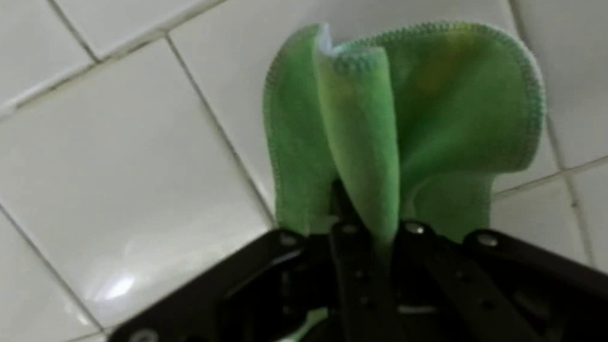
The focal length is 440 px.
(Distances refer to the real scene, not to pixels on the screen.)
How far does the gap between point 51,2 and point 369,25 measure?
11.2 cm

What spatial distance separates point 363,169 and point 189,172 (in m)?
0.077

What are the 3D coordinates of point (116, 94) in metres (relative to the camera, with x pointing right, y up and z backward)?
(-0.072, 0.029, -0.164)

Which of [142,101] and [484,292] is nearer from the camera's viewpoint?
[484,292]

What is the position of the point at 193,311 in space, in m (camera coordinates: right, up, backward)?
(-0.024, -0.030, -0.093)

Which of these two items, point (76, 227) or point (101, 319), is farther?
point (101, 319)

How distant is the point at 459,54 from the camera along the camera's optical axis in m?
0.142

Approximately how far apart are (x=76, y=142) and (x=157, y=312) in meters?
0.110

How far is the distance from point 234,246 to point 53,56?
10.5 cm

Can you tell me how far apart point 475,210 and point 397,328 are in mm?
94

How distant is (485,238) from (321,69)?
0.068 meters

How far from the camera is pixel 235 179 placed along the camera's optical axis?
0.585 feet

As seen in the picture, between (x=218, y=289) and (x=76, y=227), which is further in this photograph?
(x=76, y=227)

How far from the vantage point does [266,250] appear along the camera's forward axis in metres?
0.115

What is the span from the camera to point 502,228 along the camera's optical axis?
0.183 metres

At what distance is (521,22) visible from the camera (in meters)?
0.148

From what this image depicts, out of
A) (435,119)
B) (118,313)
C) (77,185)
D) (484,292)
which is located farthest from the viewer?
(118,313)

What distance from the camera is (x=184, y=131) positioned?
0.556 feet

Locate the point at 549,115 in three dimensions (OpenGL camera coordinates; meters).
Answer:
(0.088, 0.020, -0.162)

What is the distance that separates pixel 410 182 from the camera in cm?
15.2

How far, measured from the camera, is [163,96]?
164 millimetres

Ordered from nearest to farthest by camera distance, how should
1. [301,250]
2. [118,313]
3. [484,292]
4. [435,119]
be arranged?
[484,292] < [301,250] < [435,119] < [118,313]

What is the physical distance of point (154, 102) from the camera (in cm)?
16.5
